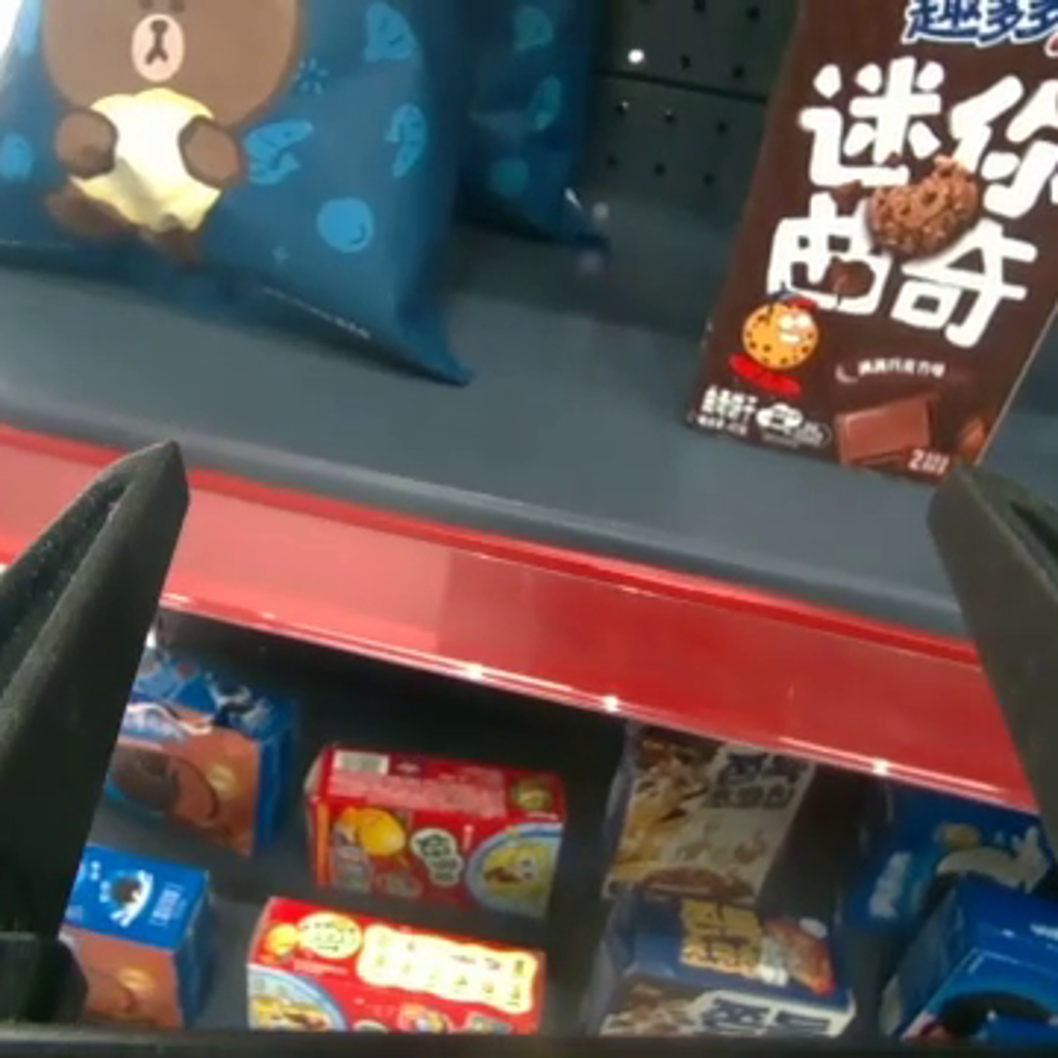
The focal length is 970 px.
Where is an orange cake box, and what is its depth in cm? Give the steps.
Pixel: (348, 971)
Edge pixels: (248, 961), (541, 983)
Apparent size = √((541 - 248)² + (983 - 961)²) = 294 px
True size ≈ 15.3 cm
Depth = focal length · true size / apparent size = 970 · 15.3 / 294 = 50.5 cm
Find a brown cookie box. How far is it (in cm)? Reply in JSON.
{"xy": [962, 113], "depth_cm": 24.4}
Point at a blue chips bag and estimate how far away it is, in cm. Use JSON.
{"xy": [218, 160], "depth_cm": 29.0}
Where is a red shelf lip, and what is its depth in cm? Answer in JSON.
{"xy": [636, 642], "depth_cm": 26.5}
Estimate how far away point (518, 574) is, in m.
0.27
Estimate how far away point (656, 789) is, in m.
0.59
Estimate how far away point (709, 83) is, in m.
0.46
